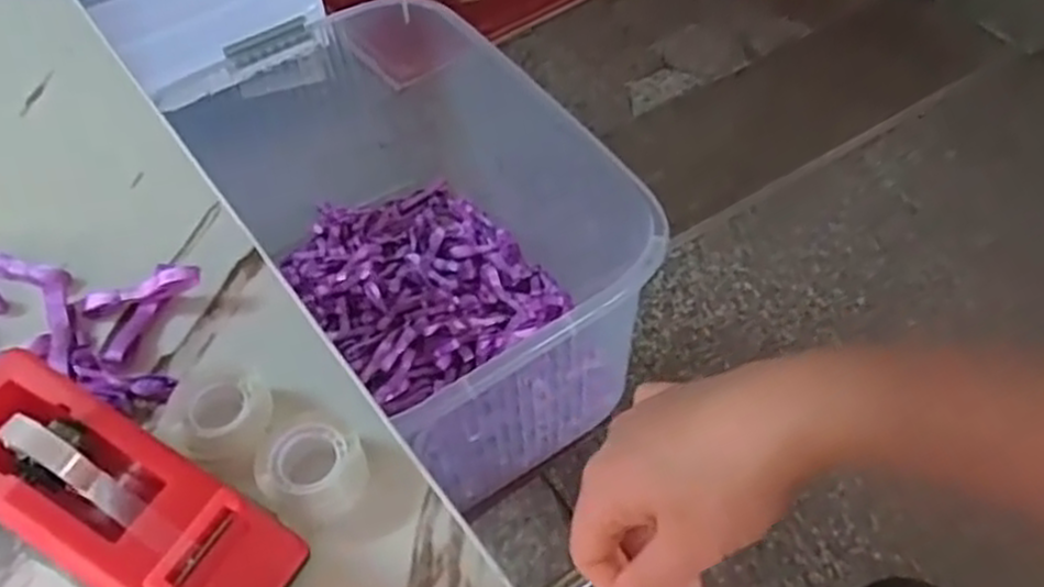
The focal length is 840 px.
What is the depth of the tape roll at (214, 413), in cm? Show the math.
Endpoints: (160, 418), (271, 418)
Actual span ≈ 5.3 cm
Apparent span = 271 − 160 = 111 px
Distance = focal length × actual span ÷ apparent span = 840 × 5.3 ÷ 111 = 40.1 cm
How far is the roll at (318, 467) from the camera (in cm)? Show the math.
Endpoints: (254, 473), (369, 473)
Actual span ≈ 5.3 cm
Apparent span = 369 − 254 = 115 px
Distance = focal length × actual span ÷ apparent span = 840 × 5.3 ÷ 115 = 38.7 cm
